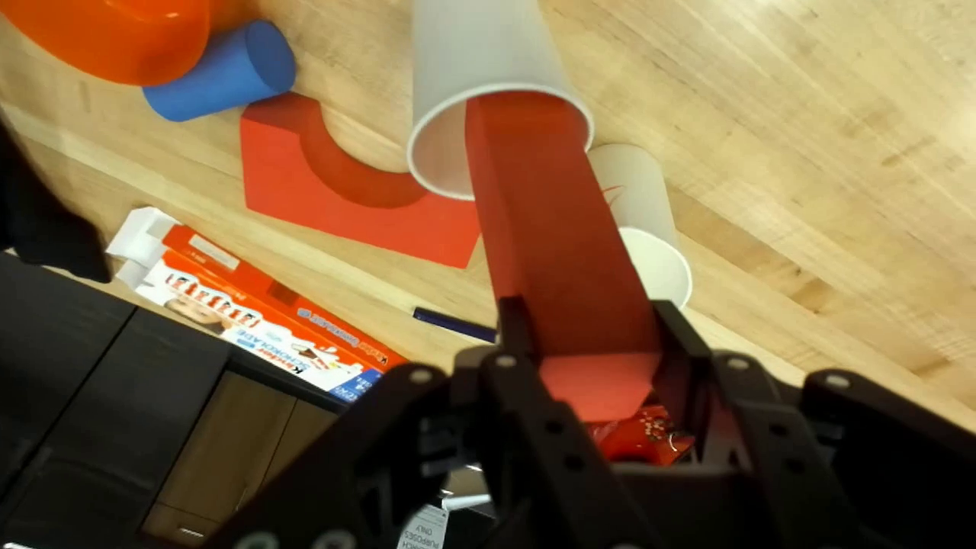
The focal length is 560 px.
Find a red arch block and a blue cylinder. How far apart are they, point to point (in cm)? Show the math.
Red arch block: pixel (358, 199), depth ~ 34.8 cm
Blue cylinder: pixel (221, 72), depth ~ 28.9 cm
Offset in the image plane ~ 8.1 cm
Depth offset = 34.8 - 28.9 = 5.9 cm
Distance = sqrt(offset in the image plane**2 + depth offset**2) = sqrt(8.1**2 + 5.9**2) = 10.0 cm
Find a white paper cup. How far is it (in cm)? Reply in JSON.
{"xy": [489, 46], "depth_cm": 22.2}
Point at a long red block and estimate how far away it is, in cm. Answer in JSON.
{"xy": [557, 228], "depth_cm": 17.6}
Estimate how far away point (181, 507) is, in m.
2.137
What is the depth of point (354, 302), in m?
0.487
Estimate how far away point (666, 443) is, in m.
0.578
